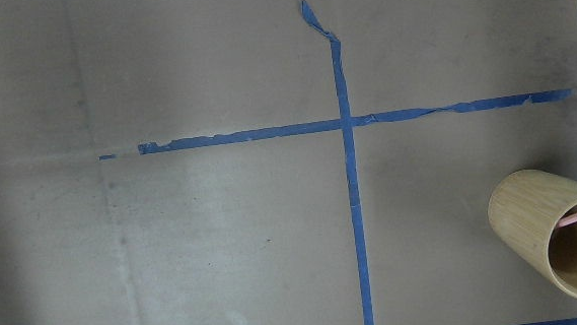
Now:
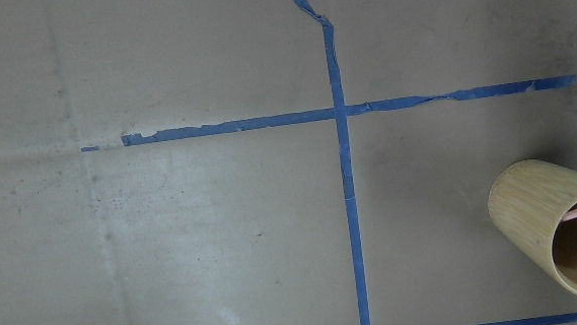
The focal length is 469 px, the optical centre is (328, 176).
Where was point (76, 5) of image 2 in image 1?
[98, 21]
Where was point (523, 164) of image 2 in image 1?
[521, 173]
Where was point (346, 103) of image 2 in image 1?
[352, 114]
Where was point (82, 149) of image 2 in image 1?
[100, 157]
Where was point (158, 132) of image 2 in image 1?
[173, 141]
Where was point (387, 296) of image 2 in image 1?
[391, 300]
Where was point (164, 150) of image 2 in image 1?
[178, 159]
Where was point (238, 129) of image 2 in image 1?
[249, 139]
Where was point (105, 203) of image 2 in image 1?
[121, 209]
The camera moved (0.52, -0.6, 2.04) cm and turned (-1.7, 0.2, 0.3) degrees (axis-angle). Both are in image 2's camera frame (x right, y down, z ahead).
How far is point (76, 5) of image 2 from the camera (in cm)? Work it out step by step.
Same point in image 1: (98, 21)
Lens distortion: small
Corrected for the turn = (98, 21) rotated by (1.7, -0.2, -0.3) degrees = (93, 6)
Parallax in x = 93 - 76 = 17 px
Pixels from centre = 93 - 328 = -235 px
Depth = (focal length × move right - pixels from centre × move ahead) / parallax = (469 × 0.52 - (-235) × 2.04) / 17 = (243.88 - (-479.4)) / 17 = 723.28 / 17 = 42.5 cm
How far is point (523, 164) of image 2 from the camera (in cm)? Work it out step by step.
Same point in image 1: (521, 173)
Lens distortion: small
Corrected for the turn = (521, 173) rotated by (1.7, -0.2, -0.3) degrees = (519, 158)
Parallax in y = 158 - 164 = -6 px, too small to triangulate
Estimated depth ≈ 43.8 cm
